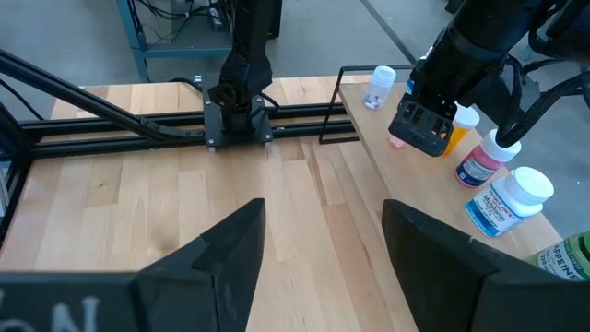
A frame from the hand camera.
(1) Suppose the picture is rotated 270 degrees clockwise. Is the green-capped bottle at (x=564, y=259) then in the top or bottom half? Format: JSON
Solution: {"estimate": "top"}
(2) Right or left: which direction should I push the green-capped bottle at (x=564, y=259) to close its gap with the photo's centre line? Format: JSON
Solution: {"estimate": "left"}
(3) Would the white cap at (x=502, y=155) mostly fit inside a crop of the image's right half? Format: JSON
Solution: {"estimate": "yes"}
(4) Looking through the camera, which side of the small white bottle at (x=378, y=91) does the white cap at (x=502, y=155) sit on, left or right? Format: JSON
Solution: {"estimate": "right"}
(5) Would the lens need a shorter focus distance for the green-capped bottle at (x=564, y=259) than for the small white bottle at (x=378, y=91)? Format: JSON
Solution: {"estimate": "yes"}
